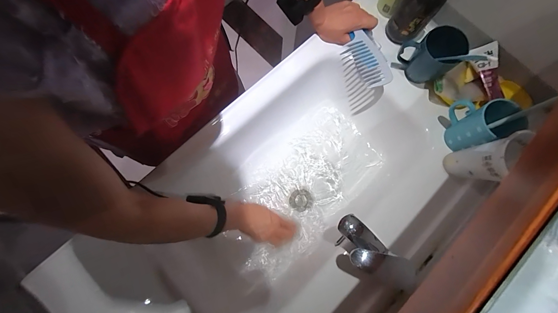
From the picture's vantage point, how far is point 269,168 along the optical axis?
0.667 m

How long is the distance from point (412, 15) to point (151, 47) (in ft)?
1.721

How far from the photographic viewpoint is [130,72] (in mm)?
230

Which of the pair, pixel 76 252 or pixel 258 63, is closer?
pixel 76 252

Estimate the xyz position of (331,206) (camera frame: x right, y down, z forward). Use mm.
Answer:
(134, 130, 652)

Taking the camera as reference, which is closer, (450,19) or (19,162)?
(19,162)

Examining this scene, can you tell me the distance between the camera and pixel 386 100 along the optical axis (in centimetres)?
62.7

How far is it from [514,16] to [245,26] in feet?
4.043

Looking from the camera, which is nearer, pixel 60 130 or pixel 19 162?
pixel 19 162

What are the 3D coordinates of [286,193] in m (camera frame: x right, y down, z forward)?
(0.020, 0.096, 0.662)

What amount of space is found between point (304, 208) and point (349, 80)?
34.4 centimetres

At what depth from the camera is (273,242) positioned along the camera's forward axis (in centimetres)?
56.8

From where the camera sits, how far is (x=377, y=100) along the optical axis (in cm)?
61.8

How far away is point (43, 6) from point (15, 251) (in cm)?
58.1

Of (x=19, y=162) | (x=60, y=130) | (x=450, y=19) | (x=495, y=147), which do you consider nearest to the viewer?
(x=19, y=162)

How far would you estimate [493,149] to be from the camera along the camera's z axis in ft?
1.378

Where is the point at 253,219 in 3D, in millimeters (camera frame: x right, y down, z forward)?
(-55, 135, 542)

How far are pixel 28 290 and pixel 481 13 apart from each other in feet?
3.858

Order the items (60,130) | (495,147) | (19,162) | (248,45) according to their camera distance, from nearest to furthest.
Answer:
1. (19,162)
2. (60,130)
3. (495,147)
4. (248,45)

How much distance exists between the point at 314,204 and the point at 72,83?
559mm

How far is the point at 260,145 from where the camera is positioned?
664mm

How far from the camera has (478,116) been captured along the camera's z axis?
1.536 ft

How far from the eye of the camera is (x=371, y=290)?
1.533 ft
